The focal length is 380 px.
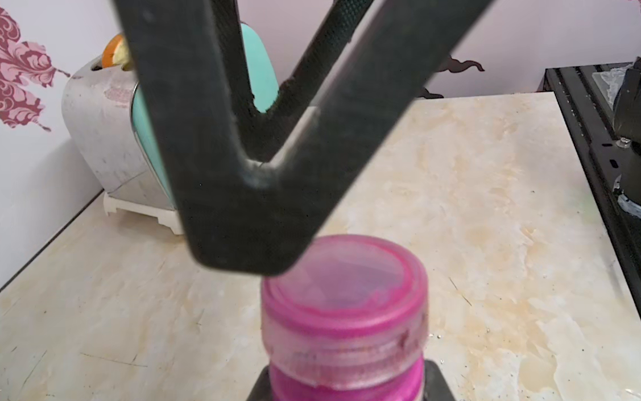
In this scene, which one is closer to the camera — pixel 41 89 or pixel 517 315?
pixel 517 315

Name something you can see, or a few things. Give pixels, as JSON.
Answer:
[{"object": "lid", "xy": [344, 298]}]

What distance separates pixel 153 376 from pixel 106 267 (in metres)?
0.192

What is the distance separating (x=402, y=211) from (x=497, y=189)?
0.384 ft

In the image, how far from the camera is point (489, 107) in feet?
1.917

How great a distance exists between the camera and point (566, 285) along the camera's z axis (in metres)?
0.342

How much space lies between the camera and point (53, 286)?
0.505 meters

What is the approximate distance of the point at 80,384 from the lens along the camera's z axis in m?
0.391

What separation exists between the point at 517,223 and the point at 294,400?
399 millimetres

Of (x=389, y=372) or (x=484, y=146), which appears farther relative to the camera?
(x=484, y=146)

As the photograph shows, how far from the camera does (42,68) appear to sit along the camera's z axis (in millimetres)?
600

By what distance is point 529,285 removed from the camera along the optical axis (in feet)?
1.150

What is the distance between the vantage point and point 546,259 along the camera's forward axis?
366mm

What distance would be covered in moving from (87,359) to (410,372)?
1.429 ft

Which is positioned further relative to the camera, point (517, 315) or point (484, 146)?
point (484, 146)

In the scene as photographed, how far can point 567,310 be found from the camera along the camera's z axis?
1.066 feet

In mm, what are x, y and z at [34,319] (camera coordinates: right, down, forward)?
(-326, 126, 470)

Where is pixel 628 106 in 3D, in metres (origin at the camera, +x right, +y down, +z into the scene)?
(0.270, -0.078, 0.313)
